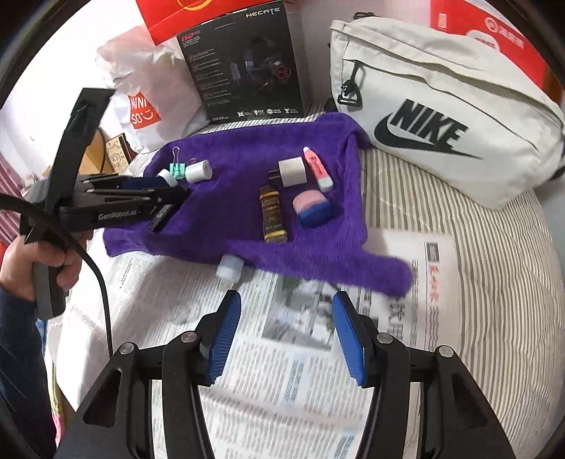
### Can you tell how far pixel [330, 417] is from the camera, in m?
0.123

### Depth to pixel [187, 303], please. Give it in m.
0.202

### Q: distance between pixel [238, 184] and pixel [368, 310], in m?
0.218

### Seen from the camera, which is farther off, pixel [120, 154] or pixel [368, 310]?
pixel [120, 154]

### Please verify whether the lens is less than 0.2 m from pixel [182, 215].
no

### what's the gap in depth from pixel [235, 230] to pixel [238, 184]
Give it in m.
0.041

